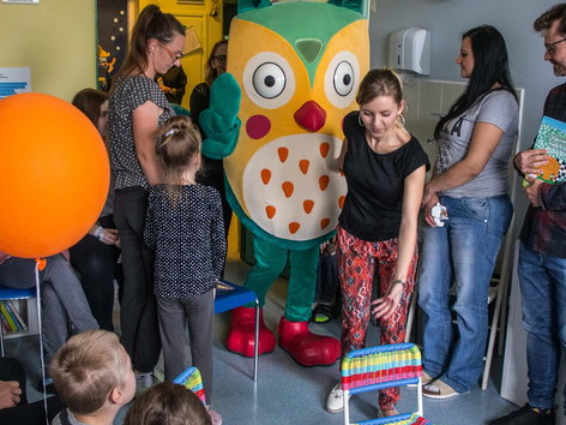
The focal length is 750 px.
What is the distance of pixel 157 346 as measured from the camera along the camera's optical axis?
299 cm

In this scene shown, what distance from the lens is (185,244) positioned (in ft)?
8.60

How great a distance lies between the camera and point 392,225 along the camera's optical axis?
8.98 ft

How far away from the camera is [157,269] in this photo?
2687 mm

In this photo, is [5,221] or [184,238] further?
[184,238]

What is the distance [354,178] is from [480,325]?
2.73 ft

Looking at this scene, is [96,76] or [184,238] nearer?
[184,238]

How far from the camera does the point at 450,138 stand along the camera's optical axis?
9.32 ft

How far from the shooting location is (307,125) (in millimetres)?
3031

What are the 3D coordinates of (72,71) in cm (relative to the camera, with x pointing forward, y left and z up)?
(407, 115, 77)

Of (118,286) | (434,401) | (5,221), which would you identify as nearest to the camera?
(5,221)

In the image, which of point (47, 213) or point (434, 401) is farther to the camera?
point (434, 401)

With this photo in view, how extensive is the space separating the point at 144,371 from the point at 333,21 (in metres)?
1.63

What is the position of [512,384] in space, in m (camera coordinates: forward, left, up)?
(3.04, -0.92, -0.69)

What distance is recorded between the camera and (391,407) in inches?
110

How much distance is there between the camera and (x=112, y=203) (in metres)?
3.07

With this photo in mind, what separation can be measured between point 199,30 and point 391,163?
351cm

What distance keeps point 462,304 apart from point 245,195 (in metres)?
0.99

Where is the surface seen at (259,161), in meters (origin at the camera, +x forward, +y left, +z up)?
(3.15, 0.10, 0.21)

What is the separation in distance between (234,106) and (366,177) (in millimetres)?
642

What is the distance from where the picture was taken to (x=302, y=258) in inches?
129

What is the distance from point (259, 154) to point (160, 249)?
27.8 inches

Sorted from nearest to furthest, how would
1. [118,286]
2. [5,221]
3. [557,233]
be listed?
1. [5,221]
2. [557,233]
3. [118,286]
